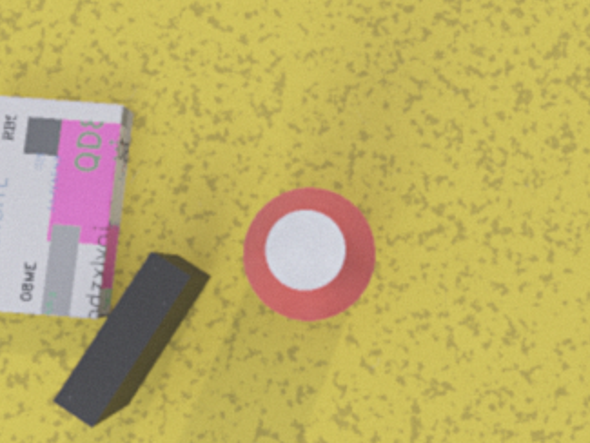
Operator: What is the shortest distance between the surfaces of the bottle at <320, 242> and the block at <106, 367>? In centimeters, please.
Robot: roughly 3 cm
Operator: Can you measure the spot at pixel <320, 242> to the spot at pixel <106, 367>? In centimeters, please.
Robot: roughly 14 cm
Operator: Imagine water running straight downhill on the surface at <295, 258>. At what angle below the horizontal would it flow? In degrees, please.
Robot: roughly 0 degrees
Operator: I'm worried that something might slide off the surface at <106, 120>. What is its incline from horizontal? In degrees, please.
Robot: roughly 0 degrees
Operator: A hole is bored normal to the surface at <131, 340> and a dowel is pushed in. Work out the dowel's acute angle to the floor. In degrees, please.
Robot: roughly 90 degrees
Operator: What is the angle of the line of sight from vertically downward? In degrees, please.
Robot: roughly 5 degrees
